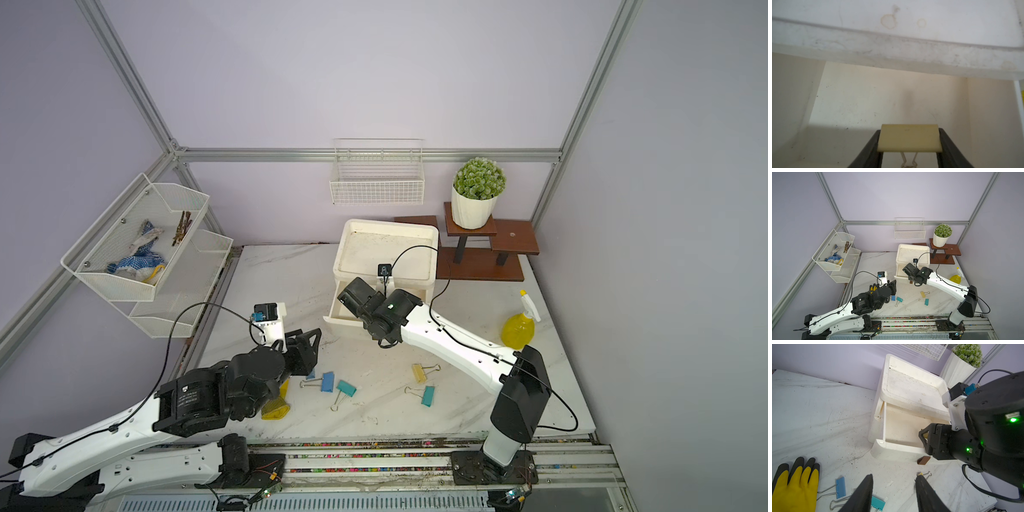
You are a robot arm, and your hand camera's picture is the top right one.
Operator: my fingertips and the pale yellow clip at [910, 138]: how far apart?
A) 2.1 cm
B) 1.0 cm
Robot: A
